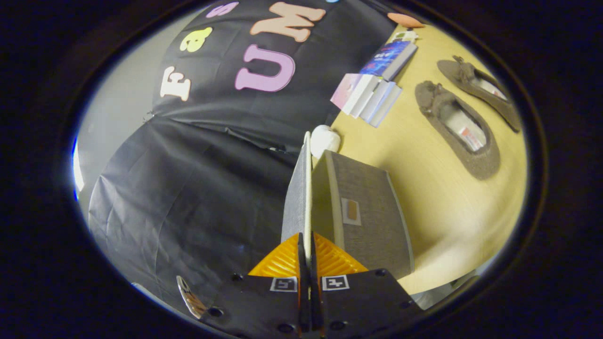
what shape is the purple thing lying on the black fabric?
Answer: like a letter u
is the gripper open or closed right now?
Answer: closed, or nearly so
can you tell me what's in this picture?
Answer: a fisheye view of a gripper at a grey fabric box, with black fabric and colorful letters on the left and a pair of dark flat shoes and some small boxes on a light wood surface to the right.
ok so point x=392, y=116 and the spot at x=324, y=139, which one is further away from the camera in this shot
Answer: The spot at x=324, y=139
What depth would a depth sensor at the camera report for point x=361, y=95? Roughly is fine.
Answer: 342 millimetres
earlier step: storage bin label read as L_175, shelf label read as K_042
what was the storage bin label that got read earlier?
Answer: the storage bin label was read as L_175.
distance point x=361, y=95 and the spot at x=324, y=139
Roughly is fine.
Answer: 246 millimetres
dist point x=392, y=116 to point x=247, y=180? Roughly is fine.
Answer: 657 millimetres
